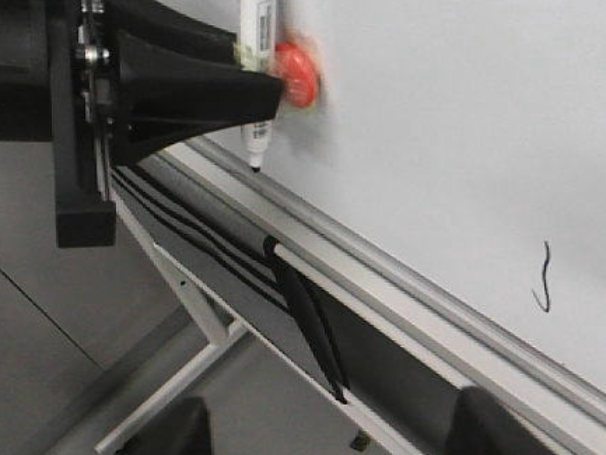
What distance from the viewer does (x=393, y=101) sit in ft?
0.887

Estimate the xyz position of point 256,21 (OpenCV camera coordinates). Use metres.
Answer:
(-0.018, -0.081, 0.276)

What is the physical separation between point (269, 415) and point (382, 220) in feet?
3.241

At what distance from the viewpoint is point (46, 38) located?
0.821 ft

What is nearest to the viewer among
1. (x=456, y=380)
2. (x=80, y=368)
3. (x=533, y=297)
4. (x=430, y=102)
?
(x=430, y=102)

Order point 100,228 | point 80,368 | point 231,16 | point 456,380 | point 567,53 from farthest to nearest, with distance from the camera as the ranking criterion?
point 80,368, point 456,380, point 231,16, point 100,228, point 567,53

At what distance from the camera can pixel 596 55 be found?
0.603ft

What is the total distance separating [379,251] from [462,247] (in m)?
0.079

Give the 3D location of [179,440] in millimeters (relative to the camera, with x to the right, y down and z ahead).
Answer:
(-17, 29, 93)

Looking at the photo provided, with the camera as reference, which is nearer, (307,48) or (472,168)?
(472,168)

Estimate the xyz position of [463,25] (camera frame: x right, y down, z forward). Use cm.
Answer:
(5.0, -6.2, 21.4)

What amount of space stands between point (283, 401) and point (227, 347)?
0.156m

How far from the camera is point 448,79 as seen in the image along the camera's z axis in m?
0.237

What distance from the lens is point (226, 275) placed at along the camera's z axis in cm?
72.5

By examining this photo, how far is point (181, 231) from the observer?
0.738 meters

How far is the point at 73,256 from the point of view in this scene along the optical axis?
112.1 centimetres

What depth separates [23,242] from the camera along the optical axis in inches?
41.28

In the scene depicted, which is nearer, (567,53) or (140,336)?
(567,53)

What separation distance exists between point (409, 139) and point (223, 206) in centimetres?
32.6

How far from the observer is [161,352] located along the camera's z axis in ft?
4.531

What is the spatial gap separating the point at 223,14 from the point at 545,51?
0.593 feet

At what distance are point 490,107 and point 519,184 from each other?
0.032m

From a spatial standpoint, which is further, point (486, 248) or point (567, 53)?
point (486, 248)
